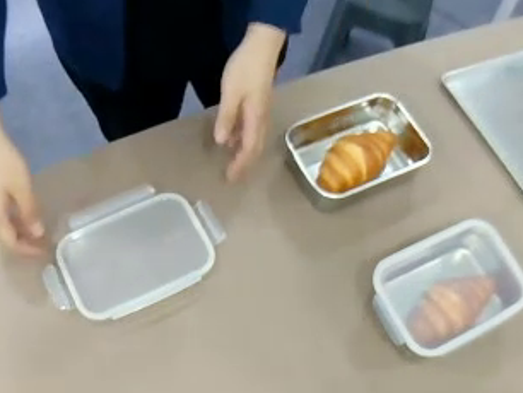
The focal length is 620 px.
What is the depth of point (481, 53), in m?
0.957
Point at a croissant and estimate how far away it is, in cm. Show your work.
Position in the image: (356, 159)
Opposite edges: (347, 137), (366, 181)
Apparent span = √((366 − 347)² + (181 − 137)²) = 48 px
True span ≈ 6.5 cm
Depth = focal length × true span / apparent span = 620 × 6.5 / 48 = 84.0 cm
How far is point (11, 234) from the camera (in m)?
0.690
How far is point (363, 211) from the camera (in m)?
0.822
